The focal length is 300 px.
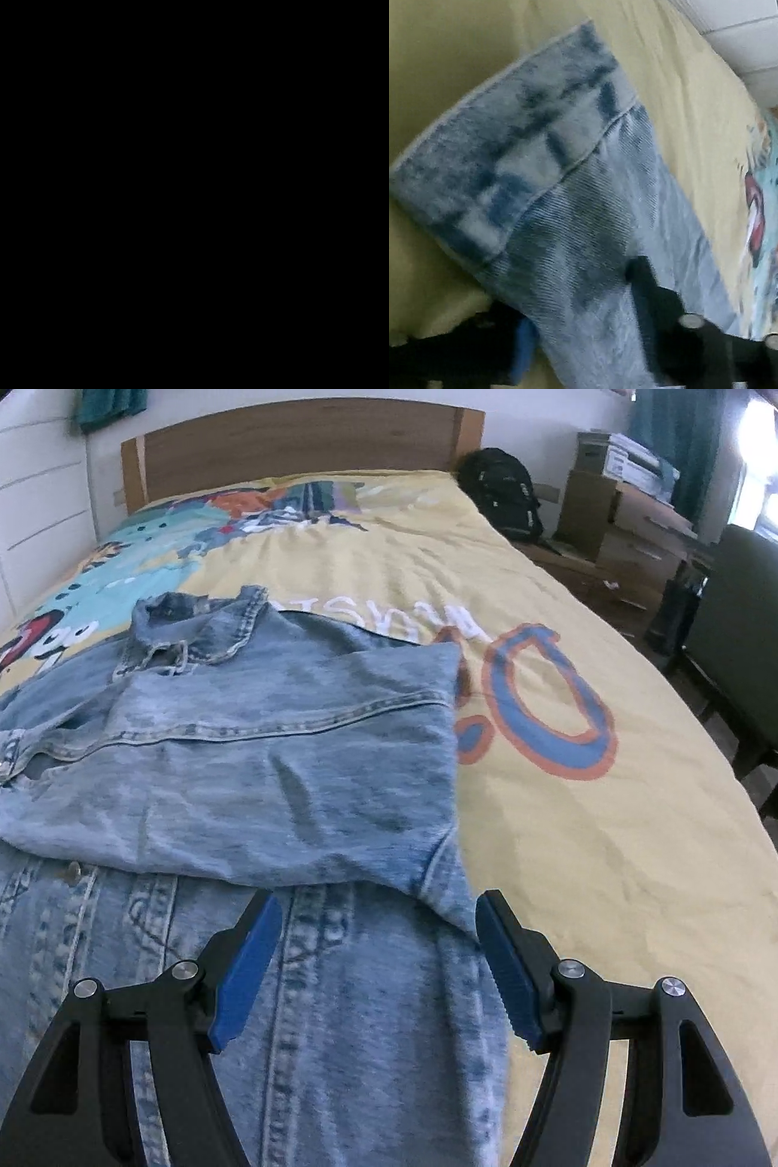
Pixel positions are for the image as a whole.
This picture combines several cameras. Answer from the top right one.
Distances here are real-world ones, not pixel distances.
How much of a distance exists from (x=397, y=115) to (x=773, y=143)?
1273mm

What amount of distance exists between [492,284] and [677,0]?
996 mm

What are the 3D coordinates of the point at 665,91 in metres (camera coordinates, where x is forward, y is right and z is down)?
(0.242, 0.072, -0.090)

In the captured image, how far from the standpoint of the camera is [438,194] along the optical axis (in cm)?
8.4

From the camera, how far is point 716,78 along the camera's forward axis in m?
0.41

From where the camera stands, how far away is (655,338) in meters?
0.08

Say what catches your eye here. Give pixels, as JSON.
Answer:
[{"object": "banded sleeve", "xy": [535, 171]}]

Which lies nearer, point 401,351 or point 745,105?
point 401,351

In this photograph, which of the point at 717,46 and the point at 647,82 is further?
the point at 717,46

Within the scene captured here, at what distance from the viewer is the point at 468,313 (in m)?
0.10

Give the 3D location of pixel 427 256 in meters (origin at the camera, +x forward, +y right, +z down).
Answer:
(0.088, -0.052, 0.021)

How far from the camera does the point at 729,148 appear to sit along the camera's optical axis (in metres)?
0.40

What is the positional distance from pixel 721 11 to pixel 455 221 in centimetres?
112.7

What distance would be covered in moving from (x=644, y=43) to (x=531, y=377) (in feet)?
0.83

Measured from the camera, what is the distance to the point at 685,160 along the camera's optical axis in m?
0.25

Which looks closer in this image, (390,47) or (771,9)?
(390,47)

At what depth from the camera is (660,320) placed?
0.08 meters

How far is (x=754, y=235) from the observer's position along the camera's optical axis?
0.51 metres
